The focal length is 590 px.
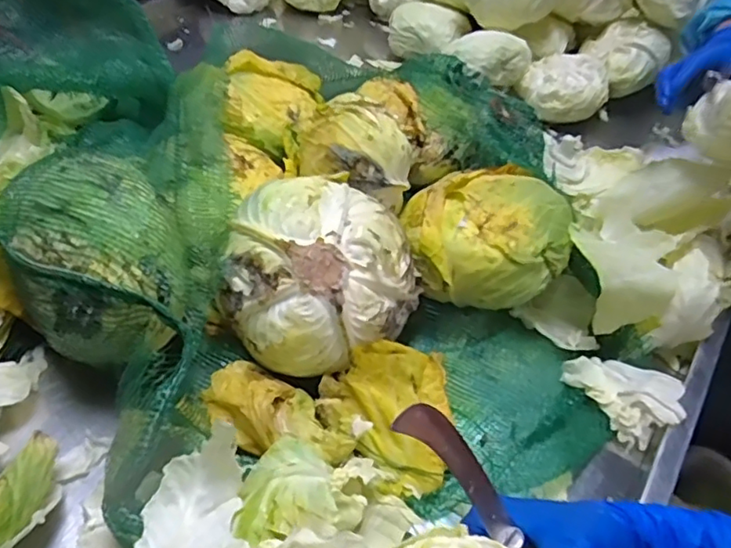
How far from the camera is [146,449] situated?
44.5cm

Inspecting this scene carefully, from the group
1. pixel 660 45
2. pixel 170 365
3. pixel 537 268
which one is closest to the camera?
pixel 170 365

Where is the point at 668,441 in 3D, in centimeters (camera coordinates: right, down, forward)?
(27.9, 15.5, 56.7)

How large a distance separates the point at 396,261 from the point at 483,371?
0.500ft

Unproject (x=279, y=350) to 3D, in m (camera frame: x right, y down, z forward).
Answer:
(-0.079, 0.070, 0.532)

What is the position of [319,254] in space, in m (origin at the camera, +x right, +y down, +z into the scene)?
(-0.043, -0.017, 0.533)

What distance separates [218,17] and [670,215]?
40.29 inches

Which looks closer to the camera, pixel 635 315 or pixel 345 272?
pixel 345 272

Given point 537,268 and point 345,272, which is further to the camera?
point 537,268

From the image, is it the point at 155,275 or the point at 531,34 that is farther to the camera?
the point at 531,34

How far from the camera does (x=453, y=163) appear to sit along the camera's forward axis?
0.797 m

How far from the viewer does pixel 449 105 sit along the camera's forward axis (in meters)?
0.798

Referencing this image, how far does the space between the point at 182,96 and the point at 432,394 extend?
0.481m

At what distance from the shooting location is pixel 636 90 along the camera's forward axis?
107.4 cm

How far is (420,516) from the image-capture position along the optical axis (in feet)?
1.651

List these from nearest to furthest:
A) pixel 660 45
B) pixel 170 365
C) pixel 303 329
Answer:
pixel 170 365 < pixel 303 329 < pixel 660 45

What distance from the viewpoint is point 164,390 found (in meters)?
0.460

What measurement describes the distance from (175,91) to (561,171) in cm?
52.8

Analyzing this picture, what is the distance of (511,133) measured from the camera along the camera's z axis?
78.5 centimetres

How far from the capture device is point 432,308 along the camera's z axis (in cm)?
65.2

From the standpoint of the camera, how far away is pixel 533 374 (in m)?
0.624

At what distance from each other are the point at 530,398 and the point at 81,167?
485mm

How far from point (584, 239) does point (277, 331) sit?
32.4cm
